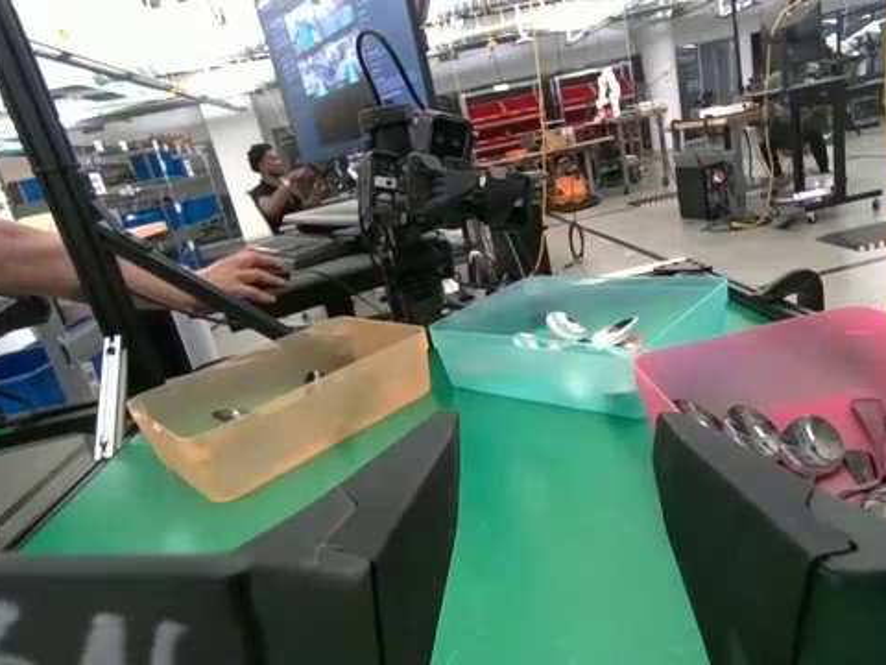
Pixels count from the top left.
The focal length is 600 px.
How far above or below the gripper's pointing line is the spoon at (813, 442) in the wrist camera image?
down: 5.5 inches
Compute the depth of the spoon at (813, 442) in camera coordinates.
14.8 inches
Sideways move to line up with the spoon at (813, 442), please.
right: 7.4 inches
